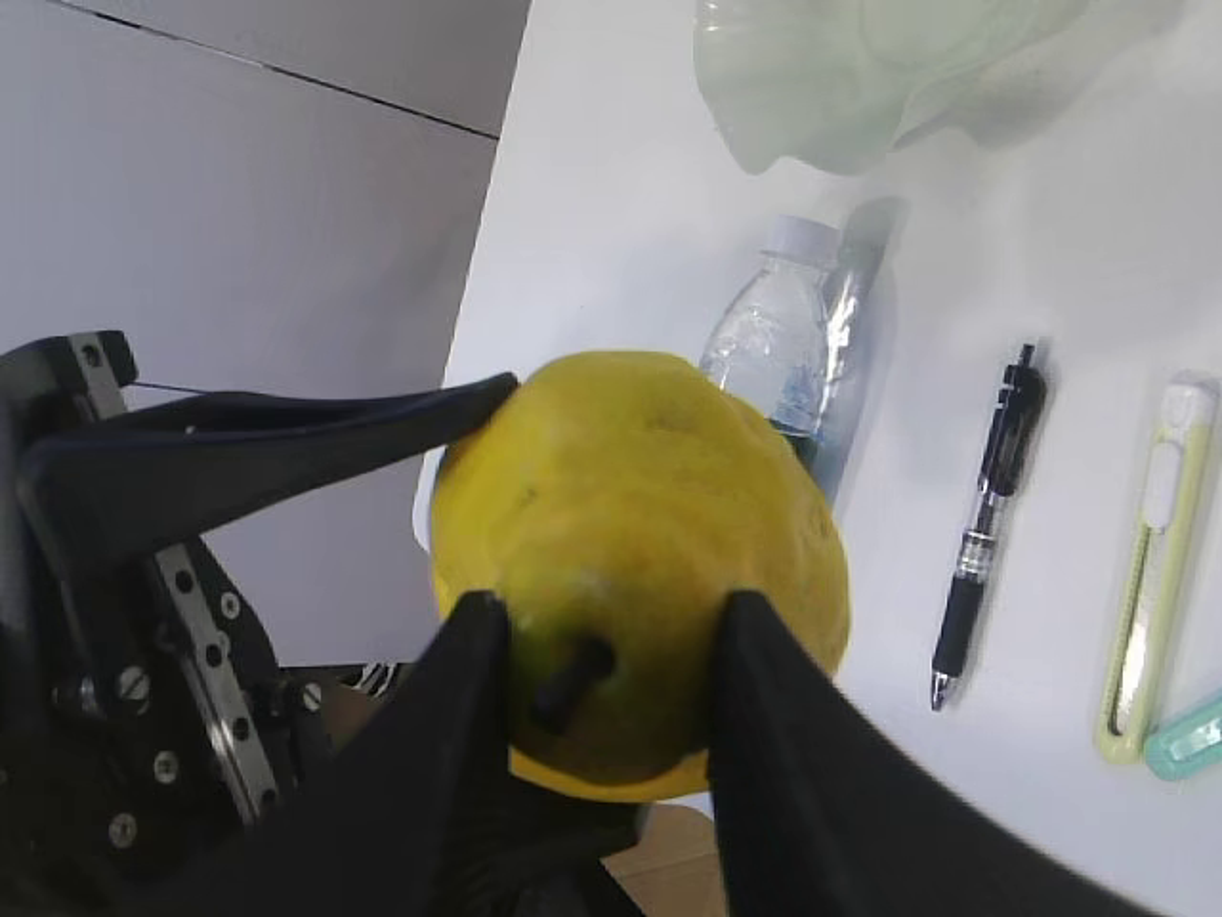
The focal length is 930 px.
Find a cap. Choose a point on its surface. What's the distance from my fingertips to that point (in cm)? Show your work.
Where the fingertips would meet: pixel (605, 619), depth ≈ 12.1 cm
Cap: pixel (799, 239), depth ≈ 43.9 cm
Ahead = object depth − fingertip depth = 43.9 − 12.1 = 31.8 cm
Right of the fingertips ≈ 8.8 cm
Down from the fingertips ≈ -11.1 cm
Straight-line distance = √(ahead² + right² + down²) = √(31.8² + 8.8² + (-11.1)²) = 34.8 cm
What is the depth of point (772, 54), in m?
0.478
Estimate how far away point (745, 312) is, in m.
0.443
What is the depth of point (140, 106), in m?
1.043
